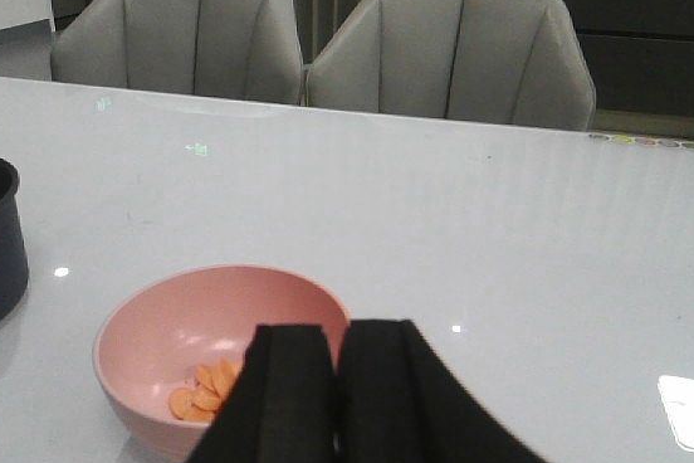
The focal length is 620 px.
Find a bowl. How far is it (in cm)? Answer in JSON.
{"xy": [194, 318], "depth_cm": 40.0}
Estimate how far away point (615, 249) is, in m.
0.547
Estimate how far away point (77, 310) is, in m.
0.445
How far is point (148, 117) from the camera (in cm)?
84.6
